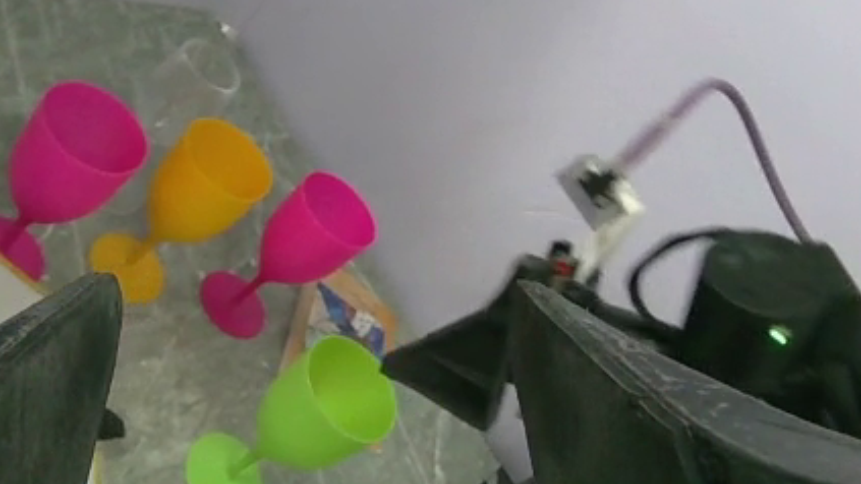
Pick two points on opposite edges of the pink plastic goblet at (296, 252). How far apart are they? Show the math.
Real size ≈ 18.4 cm
Edges: (221, 328), (357, 193)
Size in pixels = √((357 - 221)² + (328 - 193)²) = 192 px
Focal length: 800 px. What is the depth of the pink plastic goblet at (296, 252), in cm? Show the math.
Depth = focal length × real size / size in pixels = 800 × 18.4 / 192 = 76.7 cm
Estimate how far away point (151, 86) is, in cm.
70.8
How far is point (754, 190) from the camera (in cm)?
77.4
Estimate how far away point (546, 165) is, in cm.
89.6
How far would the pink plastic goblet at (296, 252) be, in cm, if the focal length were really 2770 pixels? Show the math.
Depth = focal length × real size / size in pixels = 2770 × 18.4 / 192 = 265.5 cm
